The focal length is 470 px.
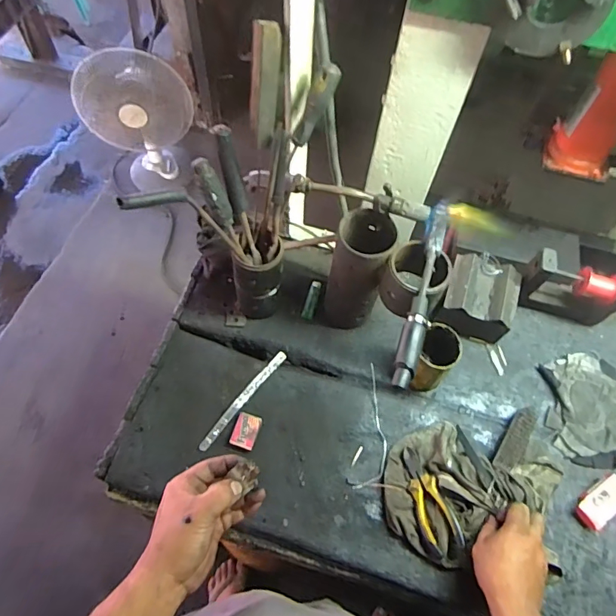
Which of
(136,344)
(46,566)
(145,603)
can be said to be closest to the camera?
(145,603)

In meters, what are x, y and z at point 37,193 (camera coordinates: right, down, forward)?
(-1.460, -0.618, 2.516)

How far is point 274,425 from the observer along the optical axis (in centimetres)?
77.8

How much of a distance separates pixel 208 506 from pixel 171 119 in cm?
193.0

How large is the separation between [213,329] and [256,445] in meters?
0.225

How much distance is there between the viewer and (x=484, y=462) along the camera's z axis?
0.716m

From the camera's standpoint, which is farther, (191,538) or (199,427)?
(199,427)

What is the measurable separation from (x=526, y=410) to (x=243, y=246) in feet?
1.781

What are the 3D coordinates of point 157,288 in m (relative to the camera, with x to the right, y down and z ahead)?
(-0.638, -0.085, 1.972)

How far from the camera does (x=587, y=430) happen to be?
79.3 centimetres

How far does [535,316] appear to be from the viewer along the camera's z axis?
2.967 feet

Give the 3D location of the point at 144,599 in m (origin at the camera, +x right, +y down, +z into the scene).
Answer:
(-0.154, 0.274, 0.438)

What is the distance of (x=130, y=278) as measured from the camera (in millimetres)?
1961

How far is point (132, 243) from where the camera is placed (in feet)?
6.605

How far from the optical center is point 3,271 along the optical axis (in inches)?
86.96

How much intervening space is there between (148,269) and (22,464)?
0.858 metres

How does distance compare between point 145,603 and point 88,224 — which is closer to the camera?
point 145,603

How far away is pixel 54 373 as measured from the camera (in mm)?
1699

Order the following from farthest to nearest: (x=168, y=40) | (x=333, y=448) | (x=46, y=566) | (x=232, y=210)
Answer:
1. (x=168, y=40)
2. (x=46, y=566)
3. (x=333, y=448)
4. (x=232, y=210)

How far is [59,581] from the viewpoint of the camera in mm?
1398

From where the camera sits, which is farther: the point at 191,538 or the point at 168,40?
the point at 168,40

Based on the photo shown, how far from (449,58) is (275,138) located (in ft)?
1.066

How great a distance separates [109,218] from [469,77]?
172.7 cm
